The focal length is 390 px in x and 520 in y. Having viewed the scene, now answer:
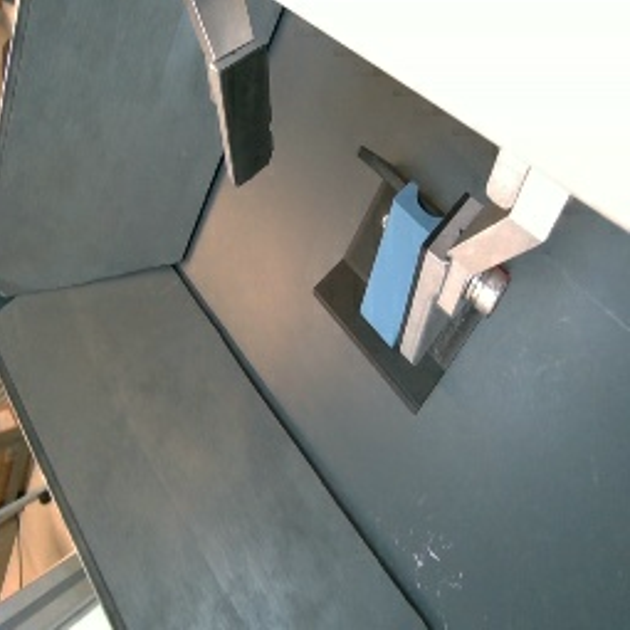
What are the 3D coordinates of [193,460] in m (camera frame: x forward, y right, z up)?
(0.397, -0.126, -0.114)

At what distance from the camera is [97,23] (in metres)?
0.363

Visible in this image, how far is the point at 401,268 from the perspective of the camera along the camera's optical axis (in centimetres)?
28.2

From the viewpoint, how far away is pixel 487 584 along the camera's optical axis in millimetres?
331

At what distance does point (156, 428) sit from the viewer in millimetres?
408

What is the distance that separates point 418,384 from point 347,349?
0.082 meters

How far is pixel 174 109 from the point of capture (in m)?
0.402

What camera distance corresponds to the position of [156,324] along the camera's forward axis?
0.452 meters

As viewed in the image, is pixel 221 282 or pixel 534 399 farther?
pixel 221 282

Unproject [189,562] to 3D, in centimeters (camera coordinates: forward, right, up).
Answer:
(36.3, -12.0, -17.7)

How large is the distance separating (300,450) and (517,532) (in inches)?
8.10

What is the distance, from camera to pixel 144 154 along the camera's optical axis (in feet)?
1.368

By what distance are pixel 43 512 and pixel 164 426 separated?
1.776 m

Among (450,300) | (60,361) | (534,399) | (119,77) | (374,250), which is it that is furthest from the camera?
(60,361)

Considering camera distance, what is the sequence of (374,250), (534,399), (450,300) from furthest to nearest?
(374,250)
(534,399)
(450,300)

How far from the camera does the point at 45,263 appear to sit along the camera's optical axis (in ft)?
1.482

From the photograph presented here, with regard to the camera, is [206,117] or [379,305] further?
[206,117]

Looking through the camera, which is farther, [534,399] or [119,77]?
[119,77]

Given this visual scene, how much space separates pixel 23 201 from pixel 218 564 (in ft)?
1.197

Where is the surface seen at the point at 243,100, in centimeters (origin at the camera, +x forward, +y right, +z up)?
(13.7, -2.6, 5.8)

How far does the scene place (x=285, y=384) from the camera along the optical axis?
0.418 meters

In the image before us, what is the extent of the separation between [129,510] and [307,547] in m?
0.179

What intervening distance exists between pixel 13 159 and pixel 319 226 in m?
0.334
